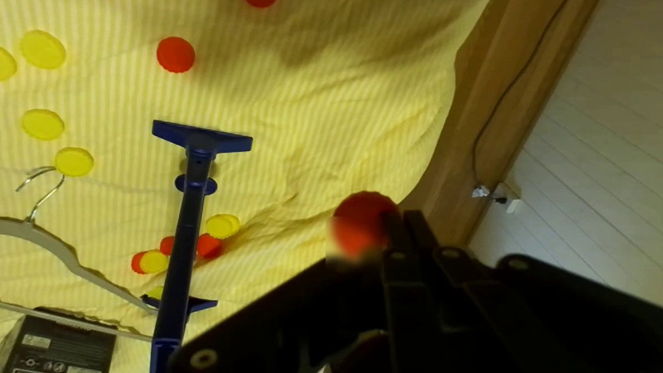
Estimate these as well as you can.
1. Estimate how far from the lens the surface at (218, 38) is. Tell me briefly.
Close to 36.3 cm.
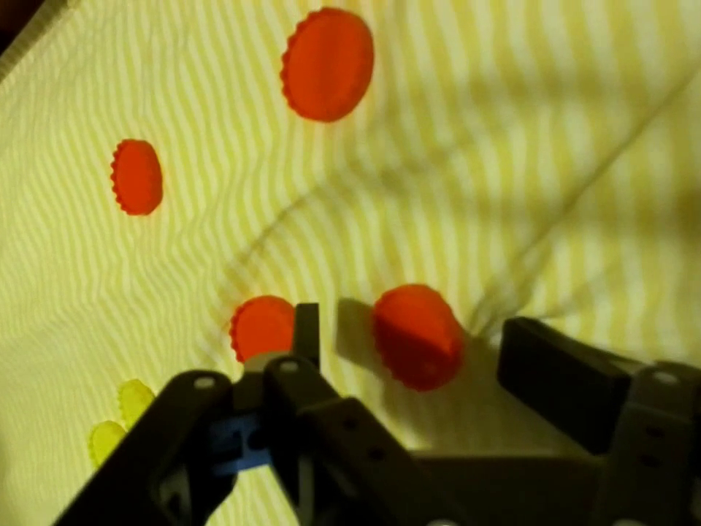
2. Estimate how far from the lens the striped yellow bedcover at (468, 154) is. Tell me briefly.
Close to 14.4 cm.
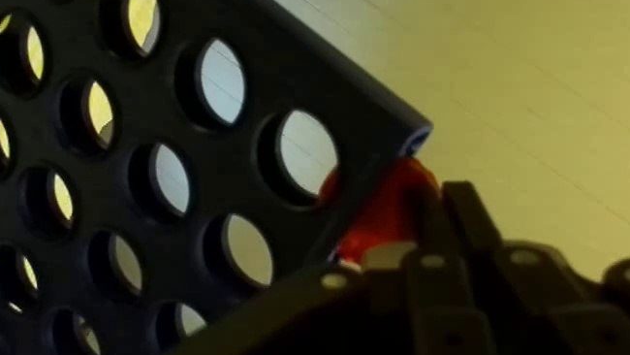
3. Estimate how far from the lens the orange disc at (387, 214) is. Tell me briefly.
Close to 17.2 cm.
